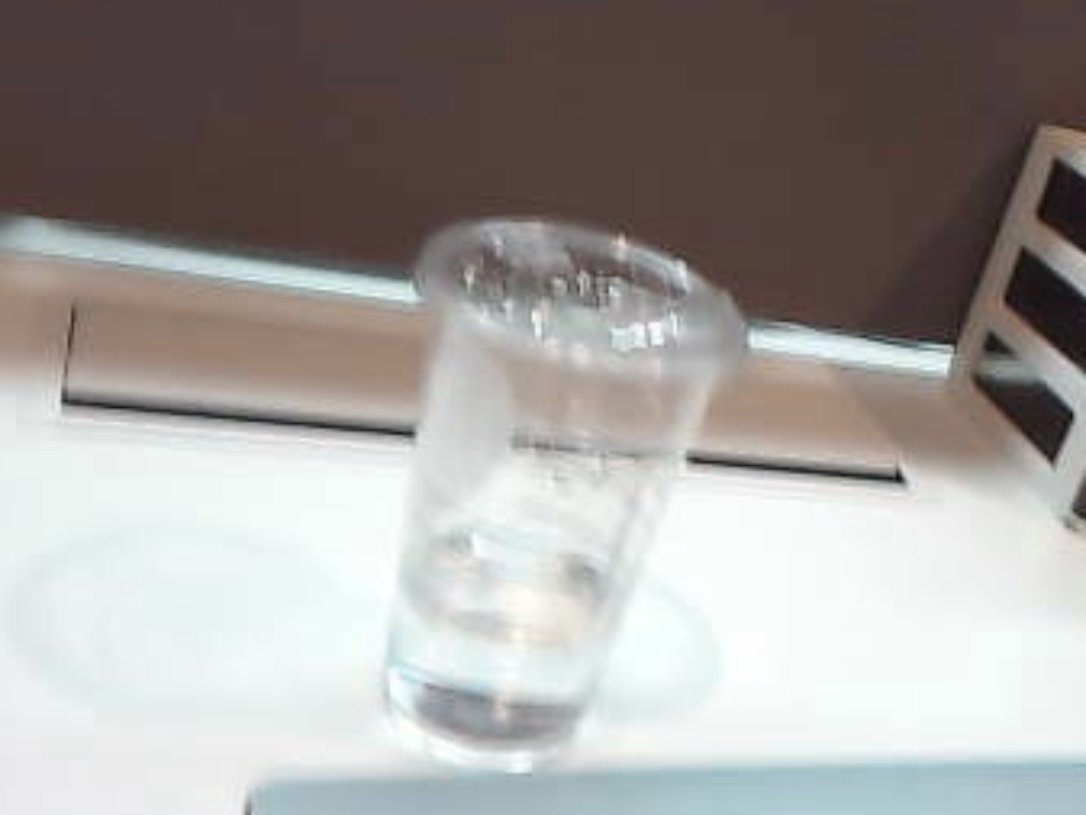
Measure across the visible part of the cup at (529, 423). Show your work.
Actual size ≈ 16.0 cm
Edge pixels: (402, 717), (611, 236)
Apparent size = sqrt((611 - 402)^2 + (717 - 236)^2) = 524 px
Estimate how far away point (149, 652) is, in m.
0.44
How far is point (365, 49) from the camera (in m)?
0.65
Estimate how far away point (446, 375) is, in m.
0.40
